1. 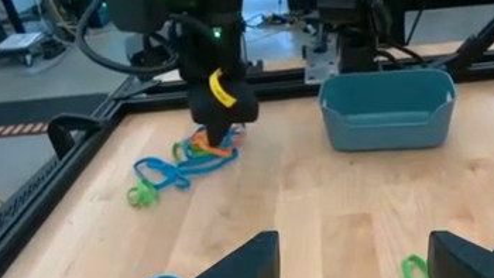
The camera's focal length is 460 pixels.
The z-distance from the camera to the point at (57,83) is 358 cm.
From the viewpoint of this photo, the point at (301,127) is 60 cm away.
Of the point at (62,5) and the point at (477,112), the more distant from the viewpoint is the point at (62,5).
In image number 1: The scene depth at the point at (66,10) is 467 cm.
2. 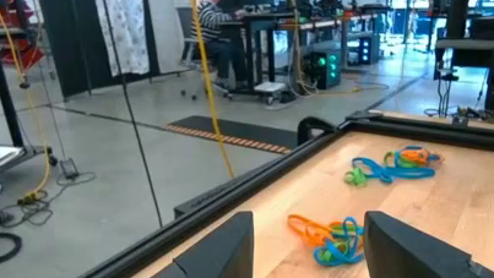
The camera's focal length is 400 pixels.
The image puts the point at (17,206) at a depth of 256 cm.
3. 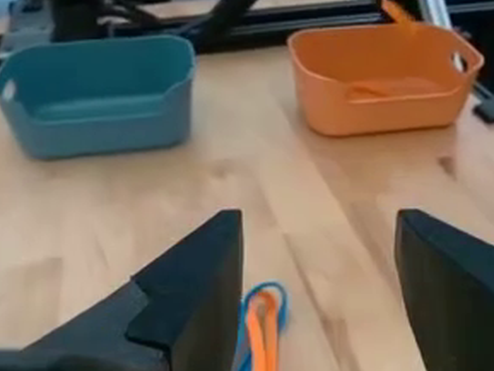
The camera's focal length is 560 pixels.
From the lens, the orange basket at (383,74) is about 52 cm away.
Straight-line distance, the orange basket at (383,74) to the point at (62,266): 34 cm.
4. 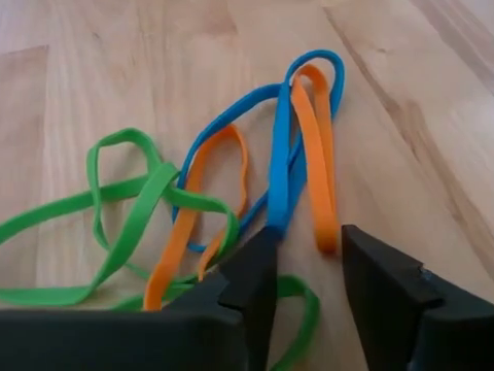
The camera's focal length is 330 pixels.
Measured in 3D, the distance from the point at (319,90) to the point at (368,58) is 4 cm.
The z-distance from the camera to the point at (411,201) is 11 cm.
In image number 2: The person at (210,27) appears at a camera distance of 463 cm.
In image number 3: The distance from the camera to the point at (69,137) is 43 cm.
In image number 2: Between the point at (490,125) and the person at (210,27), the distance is 416 cm.
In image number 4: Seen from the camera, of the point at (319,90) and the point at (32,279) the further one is the point at (319,90).
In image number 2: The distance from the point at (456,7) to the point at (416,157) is 63 cm.
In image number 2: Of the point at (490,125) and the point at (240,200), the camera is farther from the point at (490,125).
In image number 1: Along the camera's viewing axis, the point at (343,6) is 60 cm out.
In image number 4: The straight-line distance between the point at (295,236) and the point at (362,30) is 11 cm.
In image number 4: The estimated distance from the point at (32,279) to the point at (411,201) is 13 cm.
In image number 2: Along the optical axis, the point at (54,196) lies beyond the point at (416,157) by 207 cm.
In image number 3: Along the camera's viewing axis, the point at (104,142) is 44 cm out.
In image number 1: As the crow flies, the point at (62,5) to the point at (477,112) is 471 cm.
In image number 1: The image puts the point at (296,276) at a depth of 37 cm.
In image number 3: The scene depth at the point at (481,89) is 53 cm.
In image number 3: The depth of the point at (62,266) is 35 cm.
